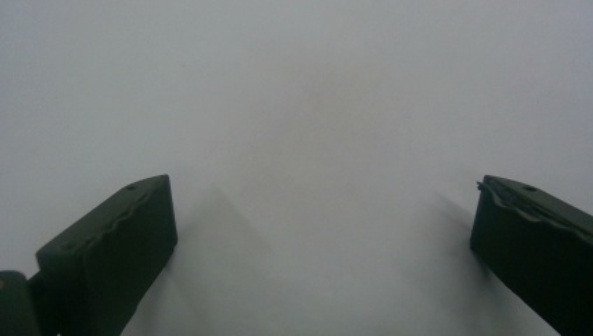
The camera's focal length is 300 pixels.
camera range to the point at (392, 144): 11.0 cm.
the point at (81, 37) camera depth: 13.3 cm.
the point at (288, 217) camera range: 9.9 cm.
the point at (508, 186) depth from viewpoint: 7.4 cm.
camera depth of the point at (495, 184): 7.7 cm.
